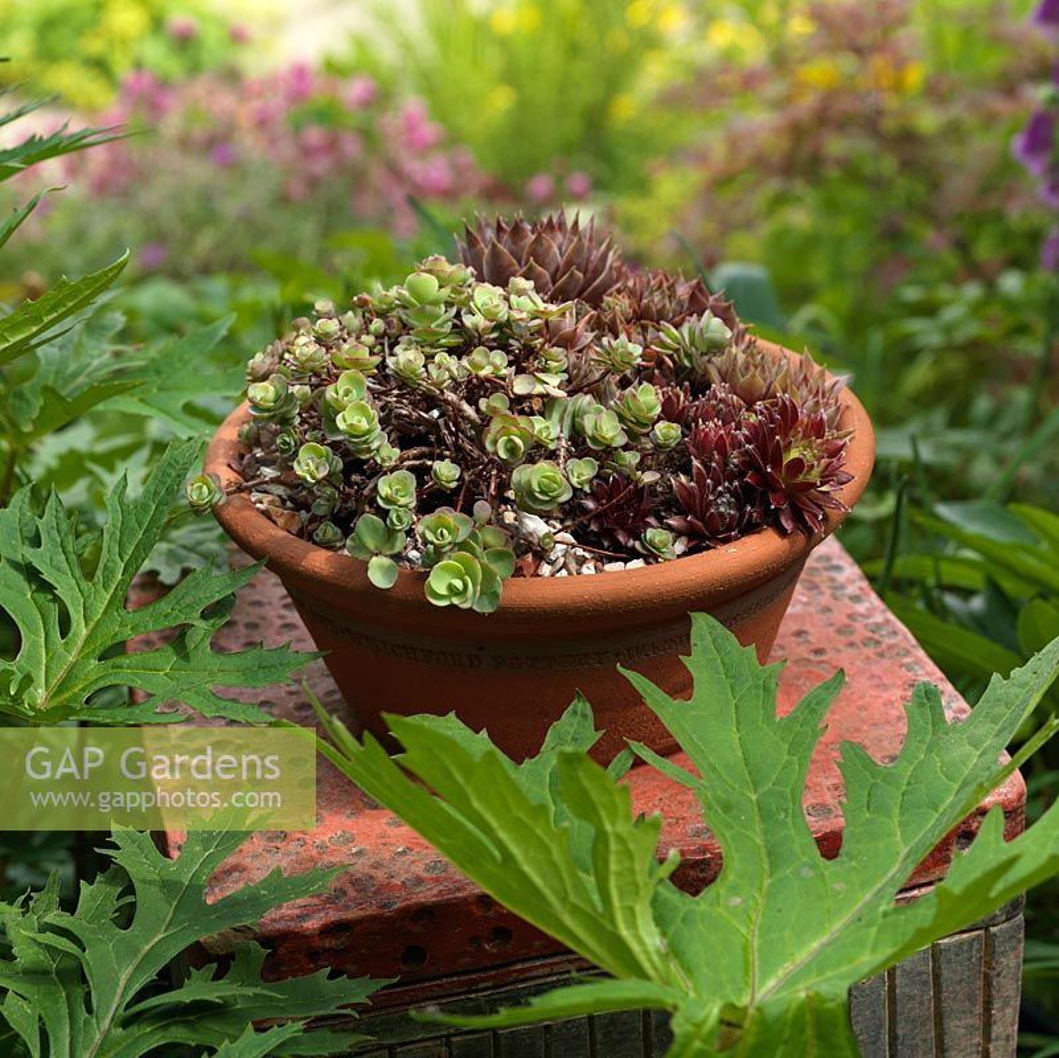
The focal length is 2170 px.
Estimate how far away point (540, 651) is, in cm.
94.9
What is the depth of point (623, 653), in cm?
95.6
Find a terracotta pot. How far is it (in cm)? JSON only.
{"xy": [529, 622], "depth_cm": 92.6}
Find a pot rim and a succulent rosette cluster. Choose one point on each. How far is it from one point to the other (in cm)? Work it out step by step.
Pot rim: pixel (538, 594), depth ~ 91.9 cm
Succulent rosette cluster: pixel (534, 421), depth ~ 93.6 cm
Offset across the image ~ 7.4 cm
Depth offset = 93.6 - 91.9 = 1.7 cm
Distance = sqrt(offset across the image**2 + depth offset**2) = sqrt(7.4**2 + 1.7**2) = 7.6 cm
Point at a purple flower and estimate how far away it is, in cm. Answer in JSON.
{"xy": [1035, 142], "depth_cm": 158.7}
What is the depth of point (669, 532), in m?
0.96
